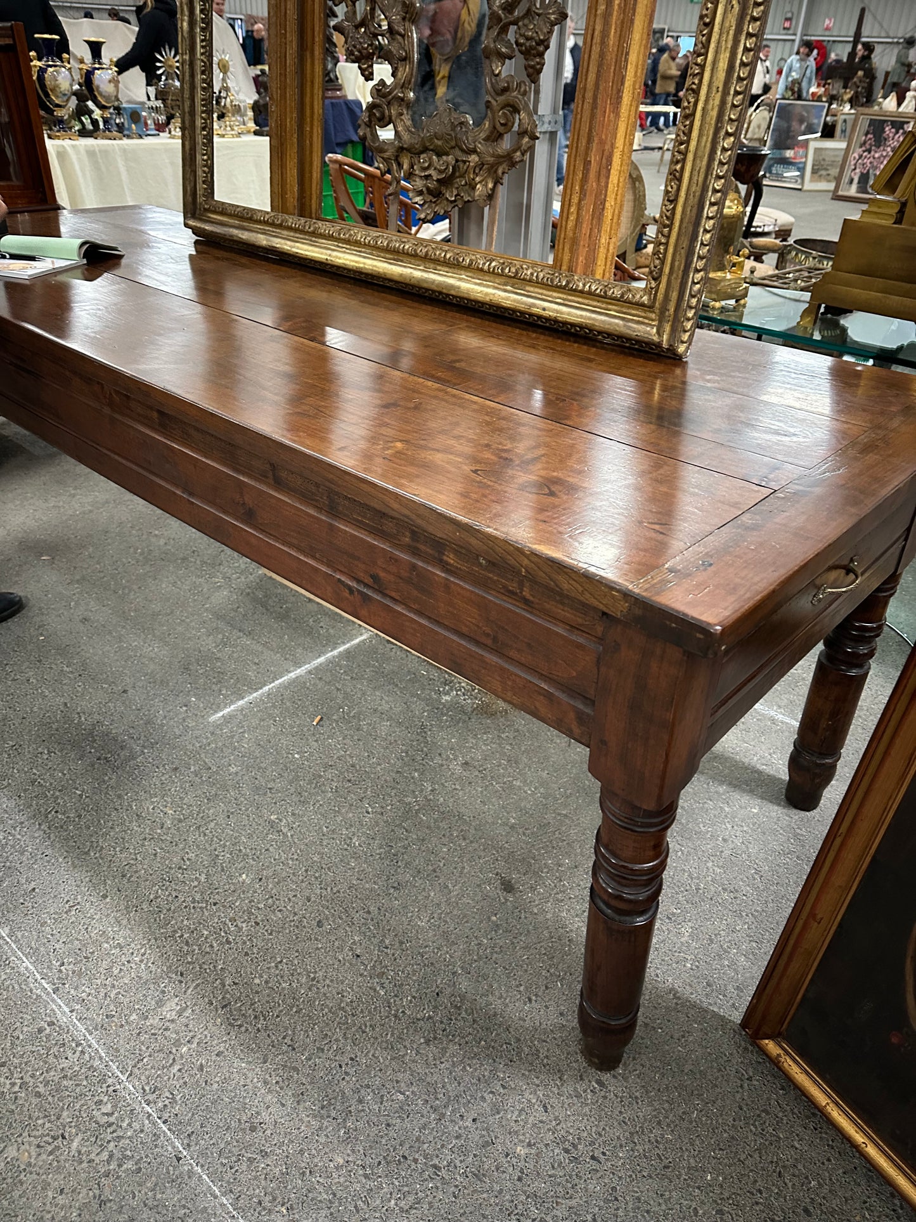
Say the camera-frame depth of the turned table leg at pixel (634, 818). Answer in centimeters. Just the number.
194.5
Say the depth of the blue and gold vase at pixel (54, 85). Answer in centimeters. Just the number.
492.2
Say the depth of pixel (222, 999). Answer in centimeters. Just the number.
238.0
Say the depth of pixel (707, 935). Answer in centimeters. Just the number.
253.3
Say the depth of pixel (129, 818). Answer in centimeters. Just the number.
277.6
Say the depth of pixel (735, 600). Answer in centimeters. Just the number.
171.3
